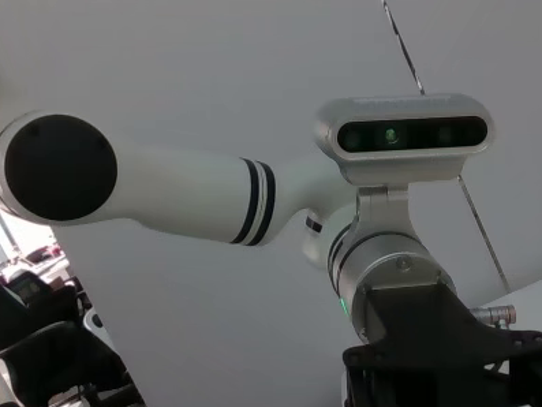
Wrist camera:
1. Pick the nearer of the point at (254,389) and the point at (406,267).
point at (406,267)
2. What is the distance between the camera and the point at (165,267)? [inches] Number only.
35
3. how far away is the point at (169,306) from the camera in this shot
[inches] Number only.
35
